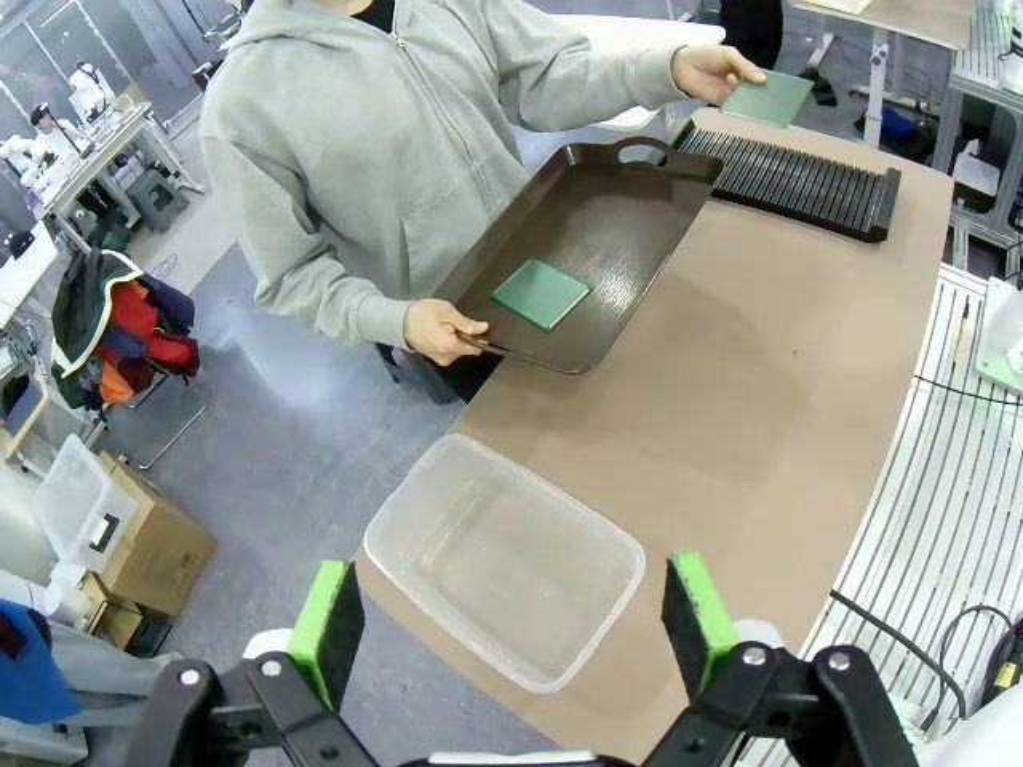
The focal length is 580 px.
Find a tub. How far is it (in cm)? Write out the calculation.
Position in the image: (504, 560)
Edges: (451, 636), (551, 486)
Size in pixels = √((551 - 451)² + (636 - 486)²) = 180 px
Actual size ≈ 21.6 cm
Distance from the camera = focal length · actual size / size in pixels = 580 · 21.6 / 180 = 69.6 cm
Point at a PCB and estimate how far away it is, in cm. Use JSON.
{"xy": [544, 293], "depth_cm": 75.9}
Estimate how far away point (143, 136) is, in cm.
355.2
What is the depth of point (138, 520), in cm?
168.5
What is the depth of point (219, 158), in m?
0.643
